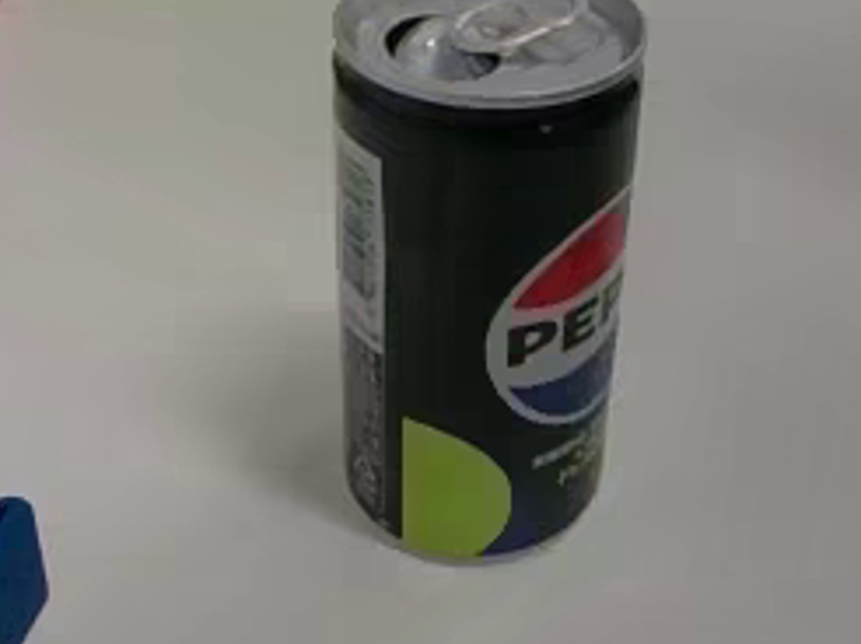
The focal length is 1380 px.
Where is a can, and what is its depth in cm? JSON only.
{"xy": [488, 155], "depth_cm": 21.2}
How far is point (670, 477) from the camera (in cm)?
28.1
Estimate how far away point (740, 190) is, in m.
0.376
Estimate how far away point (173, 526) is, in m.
0.264
